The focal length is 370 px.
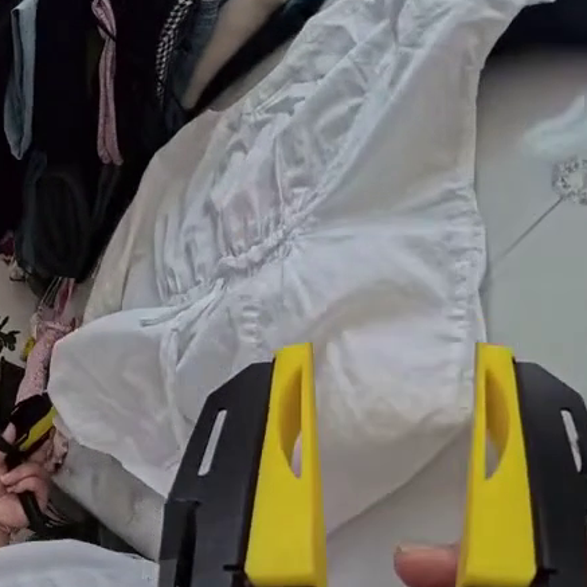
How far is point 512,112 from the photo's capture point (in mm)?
243

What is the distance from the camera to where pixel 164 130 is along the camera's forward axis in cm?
80.8

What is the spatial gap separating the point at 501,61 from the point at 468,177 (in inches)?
5.24

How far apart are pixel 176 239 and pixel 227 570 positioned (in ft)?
1.770

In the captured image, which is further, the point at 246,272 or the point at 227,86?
the point at 227,86

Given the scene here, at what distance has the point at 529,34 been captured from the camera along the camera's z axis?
0.226 metres

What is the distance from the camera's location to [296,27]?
1.967 ft

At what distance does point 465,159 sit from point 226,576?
0.289 metres

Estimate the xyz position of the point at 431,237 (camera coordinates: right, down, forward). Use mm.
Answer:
(96, -42, 255)

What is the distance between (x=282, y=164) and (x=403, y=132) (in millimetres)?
151

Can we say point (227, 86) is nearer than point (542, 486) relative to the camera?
No

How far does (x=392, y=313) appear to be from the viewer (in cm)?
24.8

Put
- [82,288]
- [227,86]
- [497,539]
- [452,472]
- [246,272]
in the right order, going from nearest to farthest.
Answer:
[497,539], [452,472], [246,272], [227,86], [82,288]

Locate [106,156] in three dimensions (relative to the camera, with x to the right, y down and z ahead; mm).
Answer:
(-441, -325, 823)

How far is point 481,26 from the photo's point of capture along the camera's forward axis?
218 mm

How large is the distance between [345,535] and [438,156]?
0.295 meters

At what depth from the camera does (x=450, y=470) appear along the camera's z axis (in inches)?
7.57

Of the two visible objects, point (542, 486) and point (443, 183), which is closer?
point (542, 486)

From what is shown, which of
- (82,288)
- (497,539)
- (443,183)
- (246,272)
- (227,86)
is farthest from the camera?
(82,288)

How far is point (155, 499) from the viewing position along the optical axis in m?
0.450

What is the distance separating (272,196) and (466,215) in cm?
21.3

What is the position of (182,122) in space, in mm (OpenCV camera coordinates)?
(-265, -393, 830)

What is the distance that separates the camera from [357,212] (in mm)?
315
